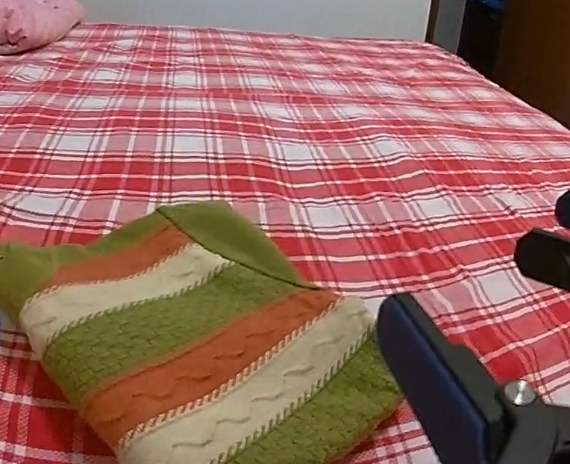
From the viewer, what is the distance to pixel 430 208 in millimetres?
593

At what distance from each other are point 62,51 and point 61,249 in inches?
33.61

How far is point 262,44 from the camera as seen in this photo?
1295 mm

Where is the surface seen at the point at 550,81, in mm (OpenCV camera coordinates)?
(1761, -855, 2464)

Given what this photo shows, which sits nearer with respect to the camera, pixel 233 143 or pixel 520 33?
pixel 233 143

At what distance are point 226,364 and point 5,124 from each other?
542mm

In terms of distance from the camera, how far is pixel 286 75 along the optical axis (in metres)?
1.008

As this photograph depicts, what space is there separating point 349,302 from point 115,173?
13.66 inches

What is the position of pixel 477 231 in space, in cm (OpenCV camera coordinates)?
(25.0, 0.6, 55.4)

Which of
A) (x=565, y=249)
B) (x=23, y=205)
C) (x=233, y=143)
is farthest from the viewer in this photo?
(x=233, y=143)

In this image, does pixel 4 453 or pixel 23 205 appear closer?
pixel 4 453

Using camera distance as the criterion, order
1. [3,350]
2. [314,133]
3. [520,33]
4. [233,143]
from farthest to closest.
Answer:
[520,33] > [314,133] > [233,143] > [3,350]

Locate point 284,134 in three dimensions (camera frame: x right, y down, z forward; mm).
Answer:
(1, -153, 719)

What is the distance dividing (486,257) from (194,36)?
108.6cm

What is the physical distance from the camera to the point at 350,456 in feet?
0.946

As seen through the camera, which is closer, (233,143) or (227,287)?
(227,287)

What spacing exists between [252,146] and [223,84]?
0.303 meters

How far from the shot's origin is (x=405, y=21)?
244.1 cm

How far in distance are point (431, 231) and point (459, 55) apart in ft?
14.365

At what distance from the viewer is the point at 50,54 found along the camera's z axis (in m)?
0.912

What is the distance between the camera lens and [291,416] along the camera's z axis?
0.265 metres

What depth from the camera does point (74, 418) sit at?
26.3cm

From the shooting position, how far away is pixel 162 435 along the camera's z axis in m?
0.223
